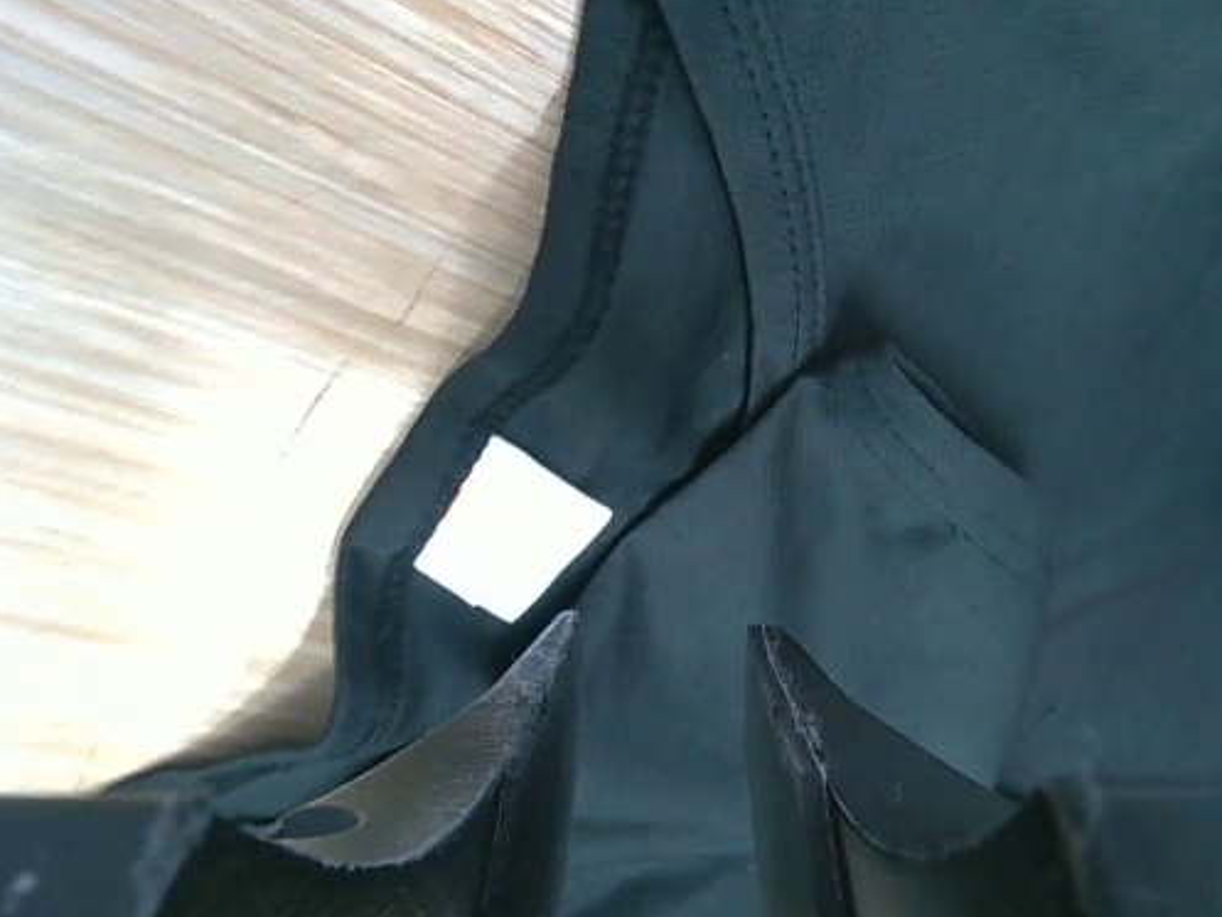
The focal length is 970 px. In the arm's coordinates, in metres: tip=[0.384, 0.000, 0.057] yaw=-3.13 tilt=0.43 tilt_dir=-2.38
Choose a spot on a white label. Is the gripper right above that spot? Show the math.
White label: at (517, 524)
Where the gripper would land: (603, 498)
Gap right in the image ≈ -0.016 m
Gap up in the image ≈ -0.002 m
Image right, in the arm's axes = (cos(yaw), sin(yaw)) = (cos(-3.13), sin(-3.13)) = (-1.000, -0.012)
Image up, in the arm's axes = (-sin(yaw), cos(yaw)) = (0.012, -1.000)
Move = gap right × image right + gap up × image up = -0.016 × (-1.000, -0.012) + (-0.002) × (0.012, -1.000) = (0.016, 0.002) m
Target = tip + move = (0.384, 0.000) + (0.016, 0.002) = (0.400, 0.002) m
Distance to move = √(0.016² + 0.002²) = 0.016 m
Lined up (within 0.02 m)? 0.016 < 0.02, so yes
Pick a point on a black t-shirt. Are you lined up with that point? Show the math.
Black t-shirt: at (992, 333)
Where the gripper would land: (603, 498)
Gap right in the image ≈ 0.083 m
Gap up in the image ≈ 0.021 m
Image right, in the arm's axes = (cos(yaw), sin(yaw)) = (cos(-3.13), sin(-3.13)) = (-1.000, -0.012)
Image up, in the arm's axes = (-sin(yaw), cos(yaw)) = (0.012, -1.000)
Move = gap right × image right + gap up × image up = 0.083 × (-1.000, -0.012) + 0.021 × (0.012, -1.000) = (-0.083, -0.022) m
Target = tip + move = (0.384, 0.000) + (-0.083, -0.022) = (0.301, -0.022) m
Distance to move = √((-0.083)² + (-0.022)²) = 0.086 m
Lined up (within 0.02 m)? 0.086 ≥ 0.02, so no
